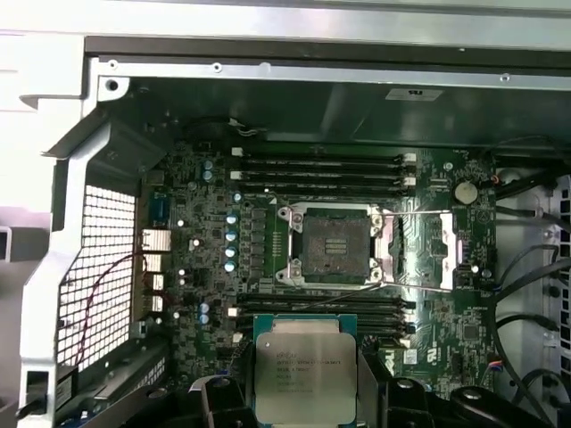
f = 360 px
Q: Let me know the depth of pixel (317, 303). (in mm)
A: Around 308 mm.
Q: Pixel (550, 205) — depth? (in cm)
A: Pixel (550, 205) sits about 33.0 cm away.
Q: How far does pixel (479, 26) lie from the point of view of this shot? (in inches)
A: Looks like 13.4 in.
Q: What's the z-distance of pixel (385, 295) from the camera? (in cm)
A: I'd say 30.9 cm.
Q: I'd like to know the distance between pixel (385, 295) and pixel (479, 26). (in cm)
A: It's about 27.7 cm.
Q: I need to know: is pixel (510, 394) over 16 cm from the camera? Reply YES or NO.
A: YES
